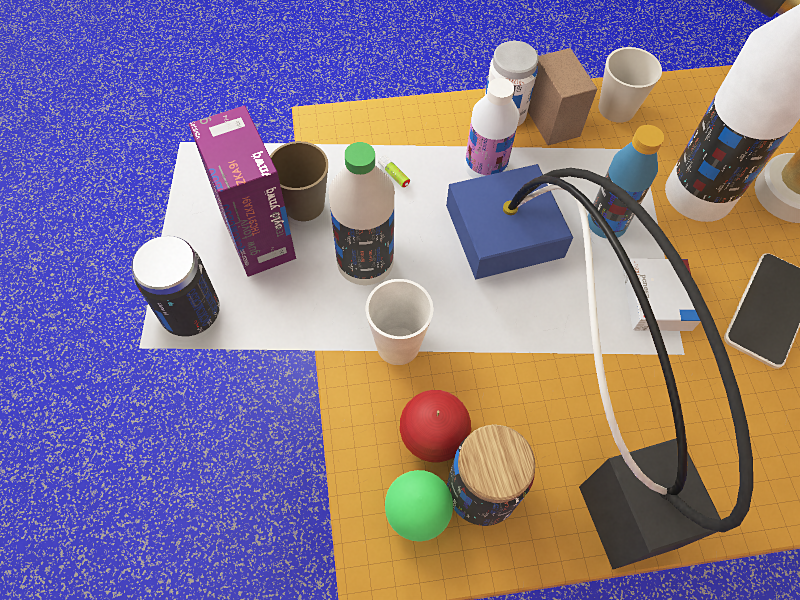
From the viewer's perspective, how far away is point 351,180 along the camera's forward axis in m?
0.690

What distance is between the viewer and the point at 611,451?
0.743 metres

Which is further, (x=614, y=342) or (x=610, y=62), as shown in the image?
(x=610, y=62)

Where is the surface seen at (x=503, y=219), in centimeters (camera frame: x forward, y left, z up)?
(82.2, -12.2, 9.5)

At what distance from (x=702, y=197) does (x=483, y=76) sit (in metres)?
1.235

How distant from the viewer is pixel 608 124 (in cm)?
95.9

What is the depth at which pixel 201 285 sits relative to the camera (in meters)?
0.736

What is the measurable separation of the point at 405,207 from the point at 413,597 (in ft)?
1.505

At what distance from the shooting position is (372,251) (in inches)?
30.27

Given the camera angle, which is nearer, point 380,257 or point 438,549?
point 438,549

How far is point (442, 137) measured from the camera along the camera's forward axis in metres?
0.943

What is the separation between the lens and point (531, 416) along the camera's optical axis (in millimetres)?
760

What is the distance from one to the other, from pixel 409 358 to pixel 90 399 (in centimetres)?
100.4

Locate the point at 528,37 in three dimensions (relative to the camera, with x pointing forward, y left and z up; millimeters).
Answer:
(2044, -377, 770)

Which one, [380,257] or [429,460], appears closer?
[429,460]

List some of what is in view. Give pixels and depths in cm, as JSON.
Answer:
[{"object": "jar", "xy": [491, 474], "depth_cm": 61.6}, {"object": "box", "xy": [245, 188], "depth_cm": 70.0}]

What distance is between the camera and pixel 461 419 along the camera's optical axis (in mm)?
694

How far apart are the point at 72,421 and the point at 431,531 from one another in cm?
109.5
